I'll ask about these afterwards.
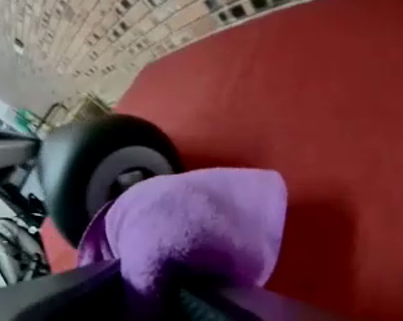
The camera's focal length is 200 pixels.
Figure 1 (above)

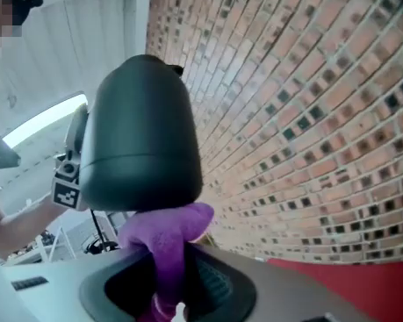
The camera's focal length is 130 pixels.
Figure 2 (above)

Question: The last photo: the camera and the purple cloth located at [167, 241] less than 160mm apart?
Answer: Yes

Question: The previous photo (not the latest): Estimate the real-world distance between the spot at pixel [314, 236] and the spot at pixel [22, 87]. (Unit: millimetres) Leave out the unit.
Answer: 3540

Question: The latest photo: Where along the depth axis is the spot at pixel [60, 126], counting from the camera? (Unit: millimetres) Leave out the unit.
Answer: 1203

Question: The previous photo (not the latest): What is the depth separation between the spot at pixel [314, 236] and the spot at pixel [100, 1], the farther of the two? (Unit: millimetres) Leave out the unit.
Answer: 499

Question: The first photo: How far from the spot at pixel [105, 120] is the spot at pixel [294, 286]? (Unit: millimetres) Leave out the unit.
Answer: 186

